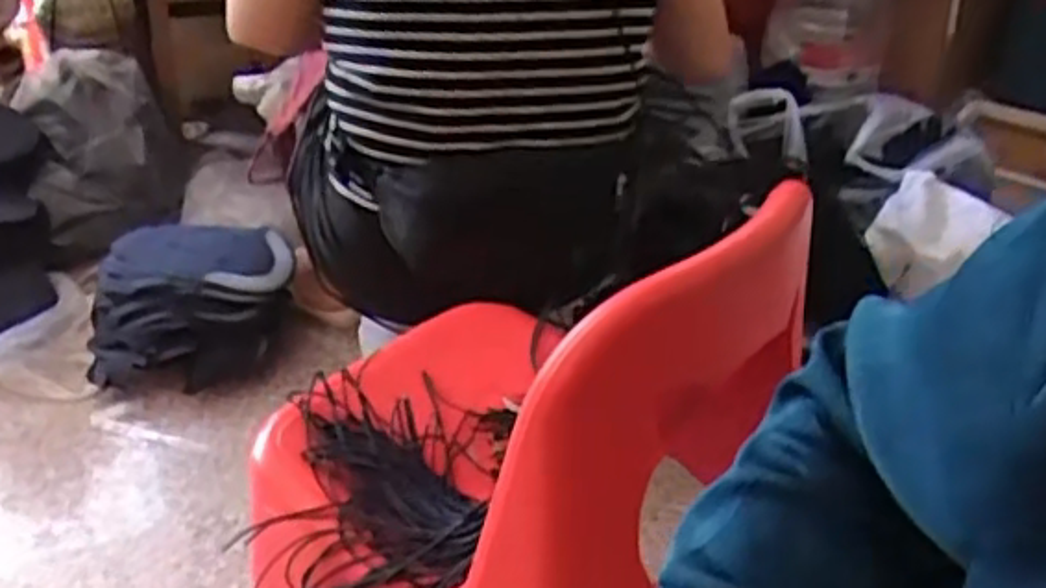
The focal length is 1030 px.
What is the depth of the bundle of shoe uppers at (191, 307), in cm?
155.5
